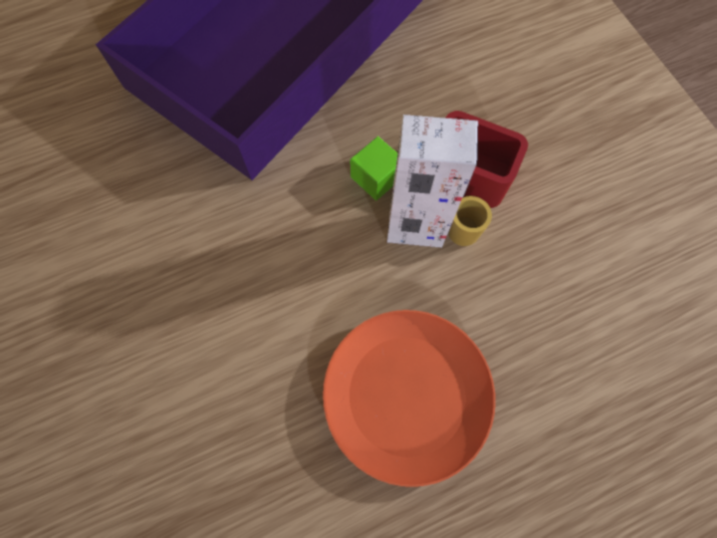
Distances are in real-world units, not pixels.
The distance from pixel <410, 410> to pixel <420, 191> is 18.4 cm.
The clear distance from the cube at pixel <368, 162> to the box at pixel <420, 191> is 1.6 cm.
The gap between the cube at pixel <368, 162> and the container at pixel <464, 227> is 6.3 cm.
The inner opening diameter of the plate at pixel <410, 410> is 13.9 cm.
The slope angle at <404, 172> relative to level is 90°.
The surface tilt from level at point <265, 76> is 0°.
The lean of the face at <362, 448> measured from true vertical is 62°.
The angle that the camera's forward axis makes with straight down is 19°.
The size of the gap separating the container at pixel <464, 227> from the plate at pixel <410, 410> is 7.7 cm.
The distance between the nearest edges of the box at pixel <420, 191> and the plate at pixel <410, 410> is 6.9 cm.
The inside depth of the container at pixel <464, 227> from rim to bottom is 3.3 cm.
